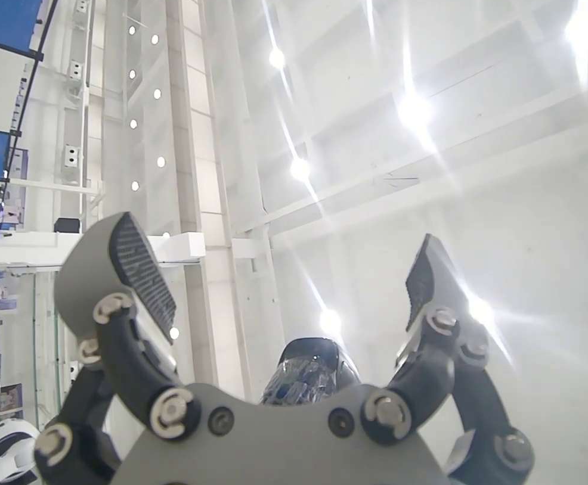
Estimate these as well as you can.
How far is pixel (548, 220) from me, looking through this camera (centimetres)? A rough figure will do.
It's about 338 cm away.

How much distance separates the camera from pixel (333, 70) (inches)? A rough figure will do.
It's about 178 in away.

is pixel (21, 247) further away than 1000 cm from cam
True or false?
False.

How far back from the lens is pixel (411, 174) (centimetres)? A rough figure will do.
Roughly 423 cm from the viewpoint.

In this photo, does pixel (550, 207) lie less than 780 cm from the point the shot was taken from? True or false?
True.

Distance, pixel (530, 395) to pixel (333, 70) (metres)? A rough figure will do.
About 5.43 m.

